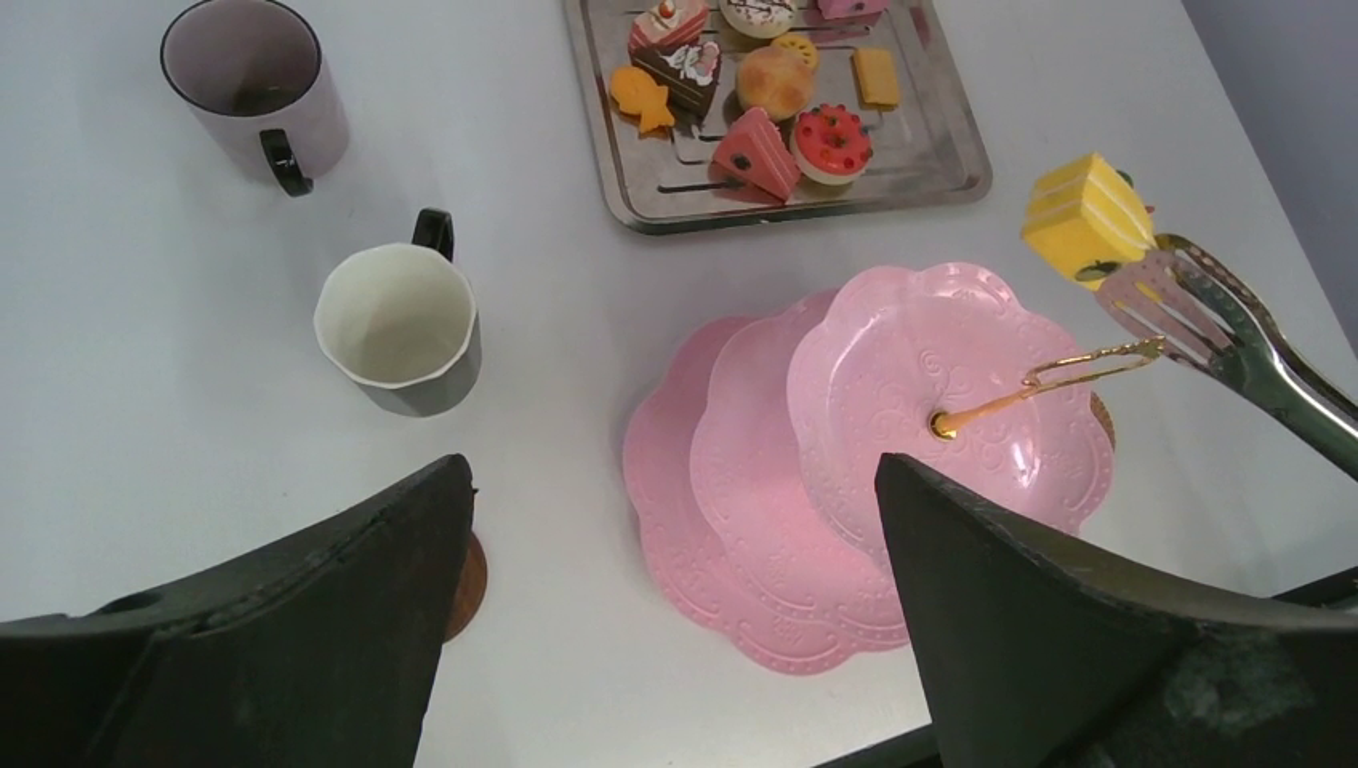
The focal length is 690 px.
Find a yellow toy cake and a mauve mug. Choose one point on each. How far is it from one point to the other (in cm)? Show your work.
Yellow toy cake: at (1088, 216), depth ≈ 26.0 cm
Mauve mug: at (257, 80), depth ≈ 48.0 cm
Difference across the image ≈ 47.9 cm
Depth difference = 48.0 − 26.0 = 22.0 cm
Total distance = √(difference across the image² + depth difference²) = √(47.9² + 22.0²) = 52.7 cm
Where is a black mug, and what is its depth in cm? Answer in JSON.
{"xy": [399, 328], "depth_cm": 45.2}
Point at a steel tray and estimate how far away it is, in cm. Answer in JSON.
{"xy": [960, 160], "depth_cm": 62.3}
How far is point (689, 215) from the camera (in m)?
0.549
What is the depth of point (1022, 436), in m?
0.320
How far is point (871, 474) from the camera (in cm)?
30.2
